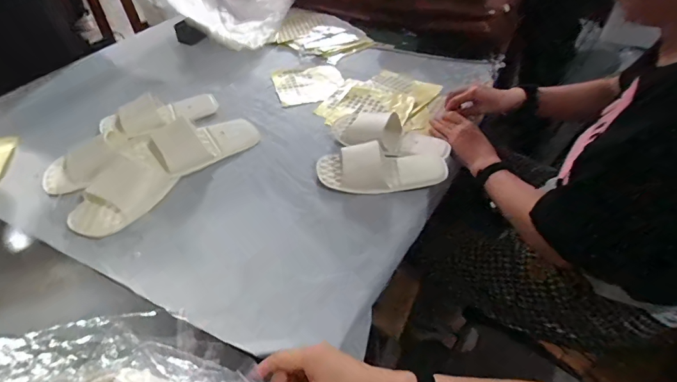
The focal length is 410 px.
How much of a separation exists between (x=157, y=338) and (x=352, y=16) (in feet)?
3.16

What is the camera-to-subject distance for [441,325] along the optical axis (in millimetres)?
812

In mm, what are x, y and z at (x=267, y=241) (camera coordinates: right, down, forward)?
(-116, 82, 671)

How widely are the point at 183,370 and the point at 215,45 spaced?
0.78 m

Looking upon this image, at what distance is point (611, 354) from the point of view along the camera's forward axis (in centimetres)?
67.4

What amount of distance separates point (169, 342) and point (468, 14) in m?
0.98

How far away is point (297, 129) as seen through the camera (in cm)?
83.5

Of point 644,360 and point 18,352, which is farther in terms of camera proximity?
point 644,360

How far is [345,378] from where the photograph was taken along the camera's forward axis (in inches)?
17.84

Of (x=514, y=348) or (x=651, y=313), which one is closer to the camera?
(x=651, y=313)

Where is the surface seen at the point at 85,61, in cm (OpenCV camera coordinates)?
(-59.0, -30.2, 96.0)

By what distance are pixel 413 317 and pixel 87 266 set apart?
586 millimetres

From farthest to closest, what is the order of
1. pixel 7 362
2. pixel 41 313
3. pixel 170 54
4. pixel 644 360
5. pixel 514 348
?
pixel 170 54
pixel 514 348
pixel 644 360
pixel 41 313
pixel 7 362

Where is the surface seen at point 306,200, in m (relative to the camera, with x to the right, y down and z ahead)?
(-0.055, 0.016, 0.705)

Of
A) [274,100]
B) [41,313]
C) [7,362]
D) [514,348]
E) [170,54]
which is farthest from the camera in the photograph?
[170,54]

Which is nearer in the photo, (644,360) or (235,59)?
(644,360)

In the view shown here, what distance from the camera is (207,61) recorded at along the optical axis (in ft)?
3.29

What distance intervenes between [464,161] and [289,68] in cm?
47.6

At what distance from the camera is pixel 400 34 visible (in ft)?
3.85

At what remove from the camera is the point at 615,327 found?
0.65 metres

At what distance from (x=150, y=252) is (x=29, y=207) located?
229 mm

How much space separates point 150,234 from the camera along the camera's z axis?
0.67 meters

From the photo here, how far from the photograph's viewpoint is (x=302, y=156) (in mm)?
780
